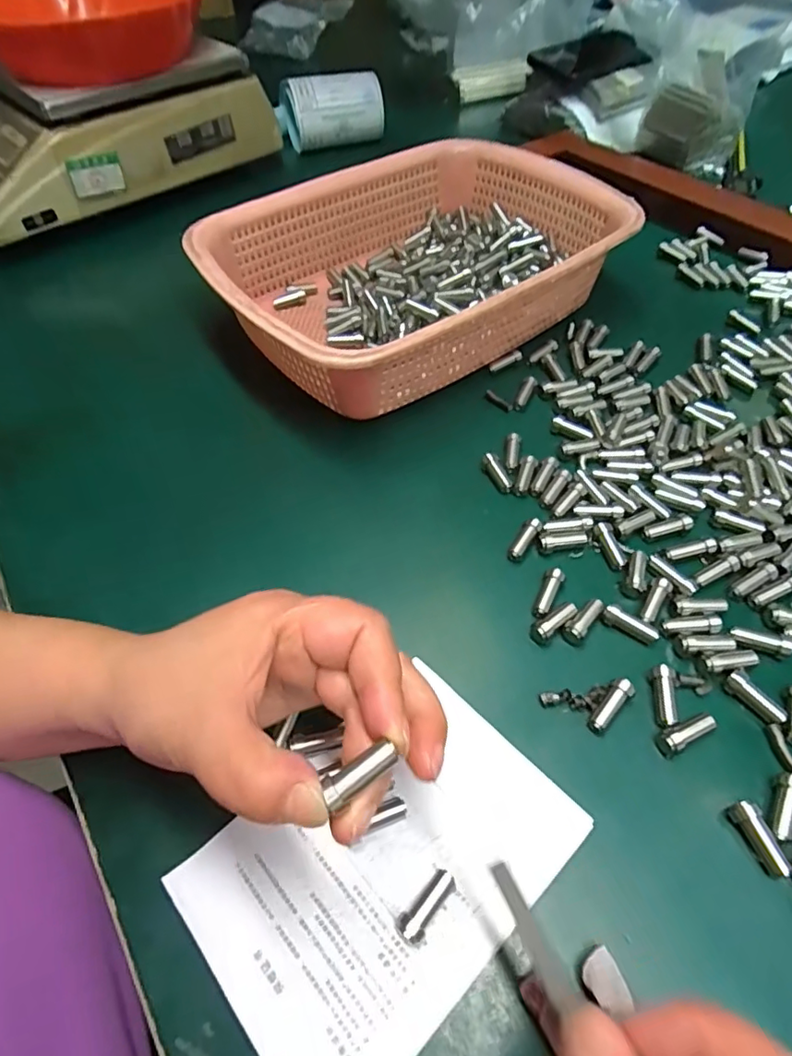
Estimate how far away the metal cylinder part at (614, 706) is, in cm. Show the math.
Opposite edges: (629, 680), (591, 730)
Real size: about 2.9 cm
Size in pixels = sqrt((629 - 591)^2 + (730 - 680)^2) = 63 px
Focal length: about 570 px
Distance from the camera = focal length * real size / size in pixels = 570 * 2.9 / 63 = 26.2 cm
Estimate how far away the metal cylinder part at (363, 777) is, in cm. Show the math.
Opposite edges: (324, 799), (393, 744)
Real size: about 2.7 cm
Size in pixels = sqrt((393 - 324)^2 + (799 - 744)^2) = 88 px
Distance from the camera = focal length * real size / size in pixels = 570 * 2.7 / 88 = 17.5 cm
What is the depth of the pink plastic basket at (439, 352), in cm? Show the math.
Opposite edges: (244, 332), (631, 198)
Real size: about 31.1 cm
Size in pixels = sqrt((631 - 244)^2 + (332 - 198)^2) = 410 px
Distance from the camera = focal length * real size / size in pixels = 570 * 31.1 / 410 = 43.2 cm
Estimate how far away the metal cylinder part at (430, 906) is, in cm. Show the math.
Opposite edges: (448, 871), (403, 940)
Real size: about 3.1 cm
Size in pixels = sqrt((448 - 403)^2 + (940 - 871)^2) = 82 px
Distance from the camera = focal length * real size / size in pixels = 570 * 3.1 / 82 = 21.5 cm
